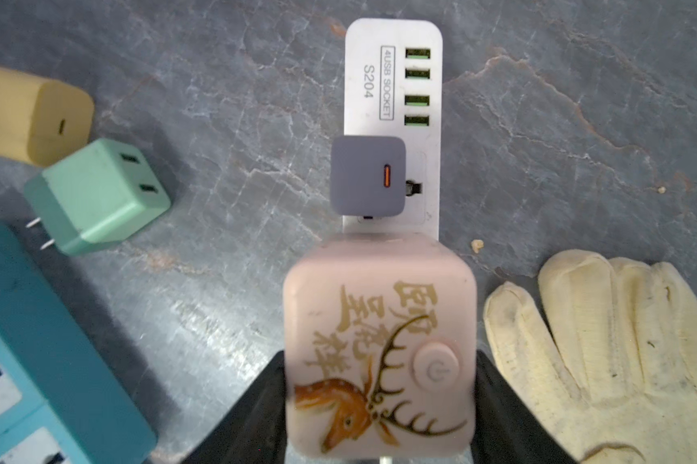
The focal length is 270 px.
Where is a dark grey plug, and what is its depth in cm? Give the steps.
Position in the image: (367, 157)
Edge pixels: (330, 175), (405, 177)
Apparent size = sqrt((405 - 330)^2 + (177 - 175)^2) = 75 px
Real size ≈ 2.9 cm
Depth = focal length * real size / apparent size = 270 * 2.9 / 75 = 10.4 cm
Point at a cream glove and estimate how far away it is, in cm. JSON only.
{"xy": [621, 385], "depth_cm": 16.3}
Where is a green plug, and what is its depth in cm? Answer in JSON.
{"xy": [96, 195], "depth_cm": 13.3}
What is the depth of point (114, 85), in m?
0.15
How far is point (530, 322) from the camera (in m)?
0.16
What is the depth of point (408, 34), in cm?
15.8
